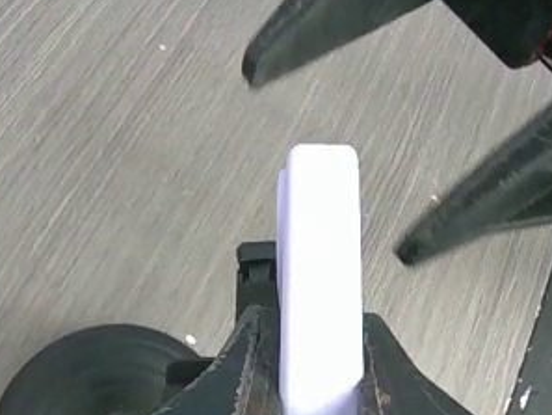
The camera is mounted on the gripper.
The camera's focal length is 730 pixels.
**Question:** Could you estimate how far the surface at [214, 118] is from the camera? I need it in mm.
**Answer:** 435mm

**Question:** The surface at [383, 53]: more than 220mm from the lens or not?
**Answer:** yes

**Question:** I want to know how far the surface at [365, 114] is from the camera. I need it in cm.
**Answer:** 47.4cm

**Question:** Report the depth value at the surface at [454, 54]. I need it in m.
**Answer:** 0.520m

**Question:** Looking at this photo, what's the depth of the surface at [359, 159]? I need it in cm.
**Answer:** 46.0cm

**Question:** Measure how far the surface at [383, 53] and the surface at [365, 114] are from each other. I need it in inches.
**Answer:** 2.1in

